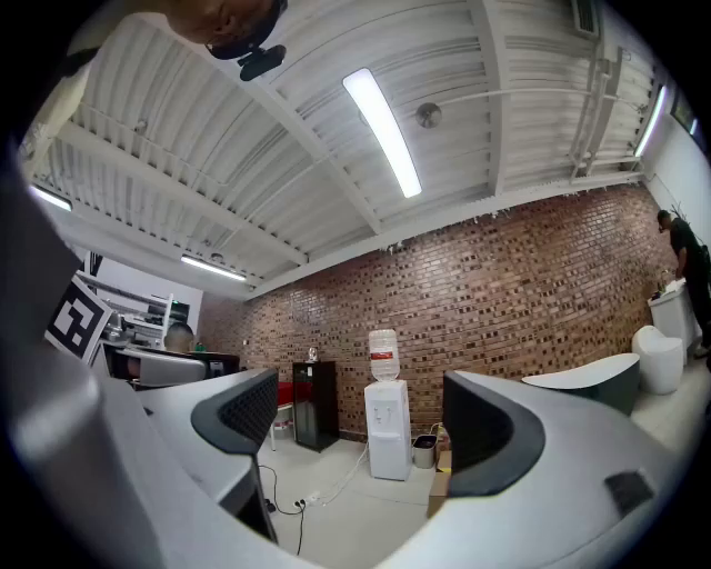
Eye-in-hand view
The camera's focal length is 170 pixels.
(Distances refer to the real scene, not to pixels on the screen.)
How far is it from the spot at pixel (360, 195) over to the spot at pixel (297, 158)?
approximately 81.8 centimeters
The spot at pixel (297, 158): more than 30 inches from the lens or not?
yes
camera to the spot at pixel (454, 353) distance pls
approximately 149.3 centimeters
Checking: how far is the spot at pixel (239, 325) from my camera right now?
approximately 352.9 centimeters
